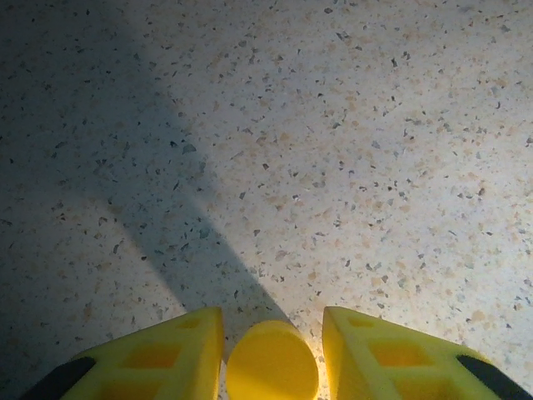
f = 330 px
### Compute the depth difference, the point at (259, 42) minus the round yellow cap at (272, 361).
Roughly 61 mm.

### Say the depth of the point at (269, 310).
Roughly 114 mm.

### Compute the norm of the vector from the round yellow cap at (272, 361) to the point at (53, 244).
Roughly 95 mm.

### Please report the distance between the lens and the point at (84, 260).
Roughly 121 mm.

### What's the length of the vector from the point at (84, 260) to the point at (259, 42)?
Roughly 117 mm.

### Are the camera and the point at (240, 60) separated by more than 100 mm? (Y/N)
Y.

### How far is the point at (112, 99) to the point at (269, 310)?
Roughly 110 mm.

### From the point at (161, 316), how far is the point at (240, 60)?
Roughly 110 mm.

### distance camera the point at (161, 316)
Roughly 114 mm.

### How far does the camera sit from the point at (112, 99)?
Roughly 141 mm.

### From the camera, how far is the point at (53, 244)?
Roughly 123 mm.

